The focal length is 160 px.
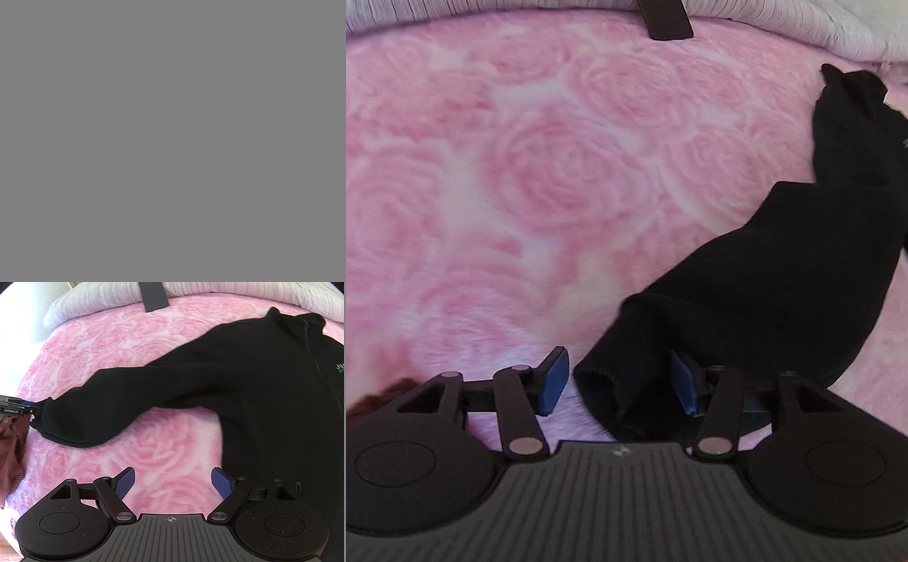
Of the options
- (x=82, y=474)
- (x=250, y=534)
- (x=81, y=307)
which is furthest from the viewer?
(x=81, y=307)

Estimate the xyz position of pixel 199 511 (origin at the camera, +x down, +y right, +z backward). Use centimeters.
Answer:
(9.4, 3.4, -16.2)

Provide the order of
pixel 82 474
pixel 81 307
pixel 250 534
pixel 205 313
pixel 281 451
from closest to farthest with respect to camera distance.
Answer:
pixel 250 534 < pixel 281 451 < pixel 82 474 < pixel 205 313 < pixel 81 307

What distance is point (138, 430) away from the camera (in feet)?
0.741

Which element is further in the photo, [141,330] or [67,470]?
[141,330]

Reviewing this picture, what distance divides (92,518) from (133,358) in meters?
0.312

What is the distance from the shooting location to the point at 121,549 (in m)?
0.038

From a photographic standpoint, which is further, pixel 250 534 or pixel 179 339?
pixel 179 339

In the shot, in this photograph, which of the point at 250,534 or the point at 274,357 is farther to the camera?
the point at 274,357

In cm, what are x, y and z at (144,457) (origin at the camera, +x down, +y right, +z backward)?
(3.8, -3.5, -20.8)

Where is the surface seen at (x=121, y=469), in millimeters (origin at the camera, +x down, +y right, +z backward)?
(55, -67, -207)

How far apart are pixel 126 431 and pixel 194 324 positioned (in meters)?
0.280

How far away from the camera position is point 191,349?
0.245 meters

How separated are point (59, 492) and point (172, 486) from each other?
13.6 centimetres

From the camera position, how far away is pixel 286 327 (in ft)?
0.719

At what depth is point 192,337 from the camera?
289 millimetres

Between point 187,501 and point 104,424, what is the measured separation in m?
0.149

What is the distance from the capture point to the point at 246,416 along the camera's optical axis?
179 millimetres

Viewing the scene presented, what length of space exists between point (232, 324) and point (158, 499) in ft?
1.099

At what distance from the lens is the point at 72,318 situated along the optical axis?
0.509m

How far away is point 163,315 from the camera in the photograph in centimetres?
34.5

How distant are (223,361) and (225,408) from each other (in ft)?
0.267

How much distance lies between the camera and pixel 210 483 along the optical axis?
0.173 meters
